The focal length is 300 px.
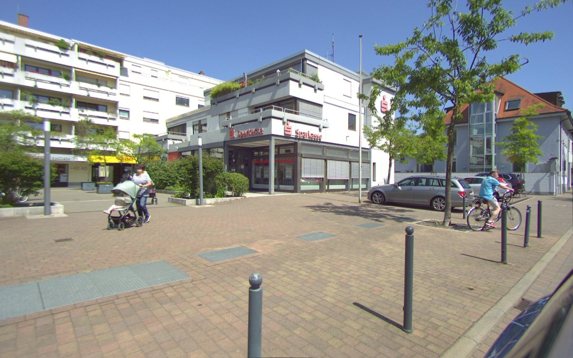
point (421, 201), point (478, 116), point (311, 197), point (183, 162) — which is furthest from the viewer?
point (478, 116)

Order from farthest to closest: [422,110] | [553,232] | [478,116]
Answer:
[478,116] → [422,110] → [553,232]

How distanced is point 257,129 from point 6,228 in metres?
13.0

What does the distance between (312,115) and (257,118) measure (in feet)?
15.0

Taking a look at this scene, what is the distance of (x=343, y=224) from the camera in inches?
335

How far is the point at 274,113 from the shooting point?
690 inches

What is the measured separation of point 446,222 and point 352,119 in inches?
713

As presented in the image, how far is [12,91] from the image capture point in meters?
28.4

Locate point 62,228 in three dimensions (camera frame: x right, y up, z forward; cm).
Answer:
(-517, -120, 695)

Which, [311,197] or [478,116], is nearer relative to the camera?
[311,197]

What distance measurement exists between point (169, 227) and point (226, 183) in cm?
811

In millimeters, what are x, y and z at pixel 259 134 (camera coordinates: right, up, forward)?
(-1443, 2433, 18332)

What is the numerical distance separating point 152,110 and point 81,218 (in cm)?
3178

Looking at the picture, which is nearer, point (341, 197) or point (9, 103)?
point (341, 197)

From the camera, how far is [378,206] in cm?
1294

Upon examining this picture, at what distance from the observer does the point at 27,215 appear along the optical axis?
9562mm

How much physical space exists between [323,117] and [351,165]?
15.5ft

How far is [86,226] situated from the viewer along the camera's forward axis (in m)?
7.29

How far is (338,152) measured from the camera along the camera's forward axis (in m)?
22.4

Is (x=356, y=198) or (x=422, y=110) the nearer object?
(x=422, y=110)

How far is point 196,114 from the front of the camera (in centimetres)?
2819

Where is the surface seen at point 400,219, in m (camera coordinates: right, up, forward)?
(3.86, -1.39, 9.74)

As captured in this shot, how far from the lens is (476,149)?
31.9 metres
